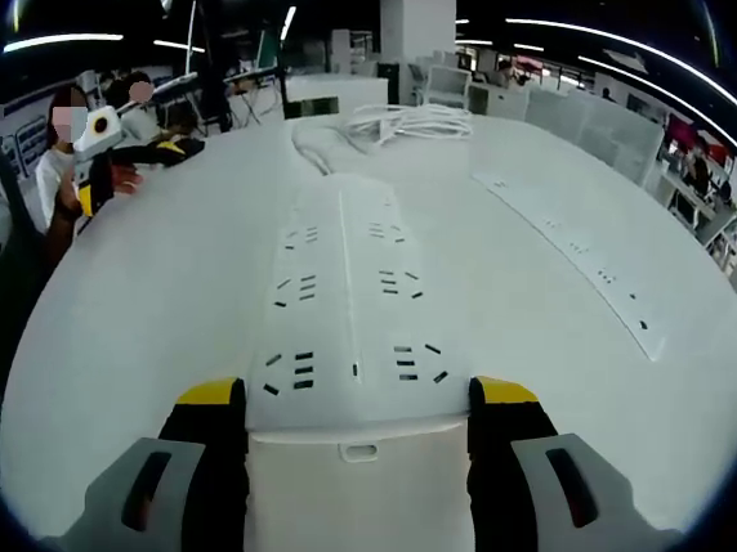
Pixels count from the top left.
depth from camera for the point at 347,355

10.7 cm.

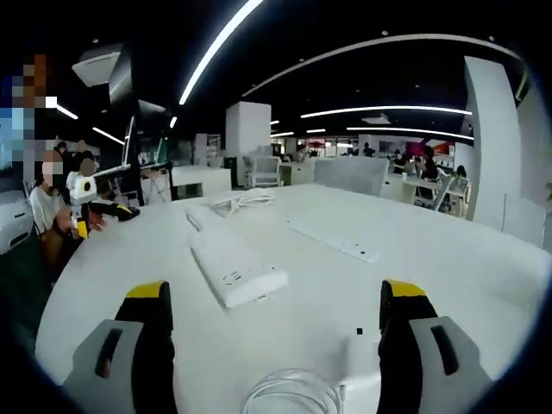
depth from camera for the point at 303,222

50.0 cm.

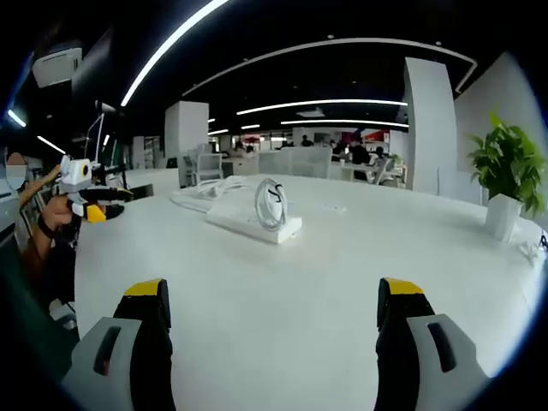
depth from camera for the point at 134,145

407.3 cm.

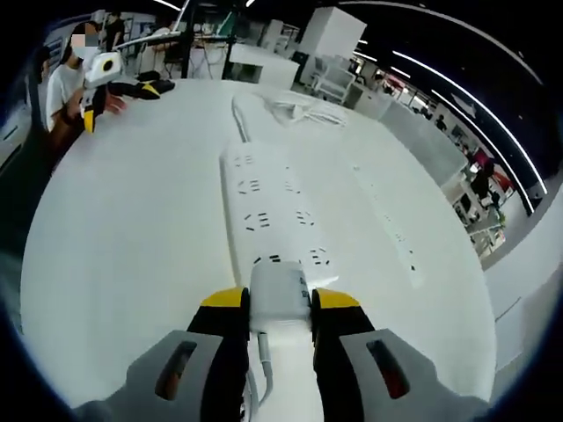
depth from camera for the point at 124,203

16.4 cm.

